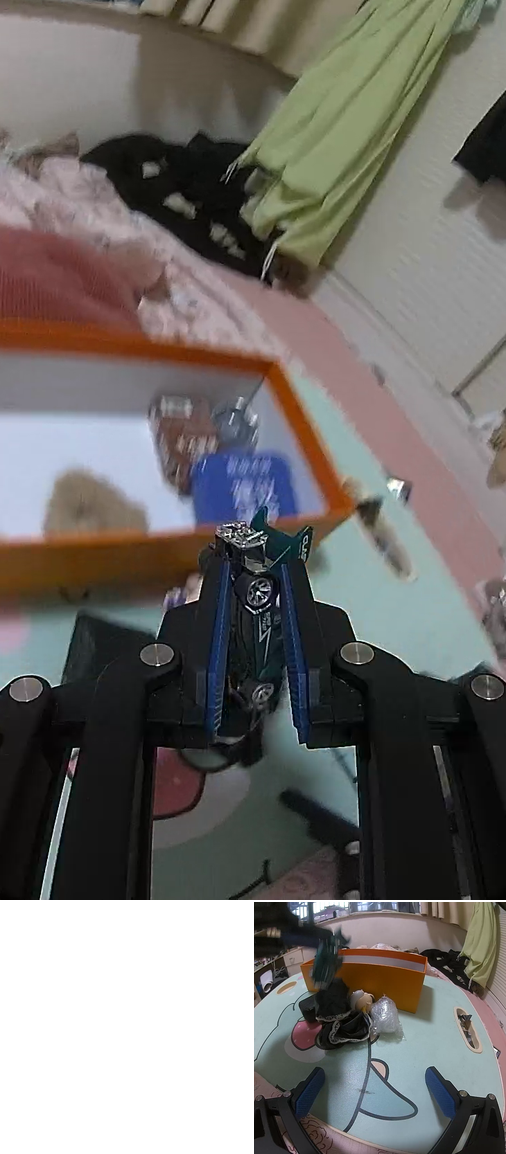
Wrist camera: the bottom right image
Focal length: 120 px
What's the camera depth reading for point (298, 1041)?

14.1 cm

i need the depth for point (356, 935)

108.3 cm

How far away does the black block @ (308, 1007) sit from the point where this was shot?

14.7 cm

distance from camera to the orange box @ (375, 983)?

17.1 cm

dist point (401, 1057) to the orange box @ (375, 983)?

11.1 cm

How far does point (420, 1007) lie from the point of view of this shot?

19.9 cm

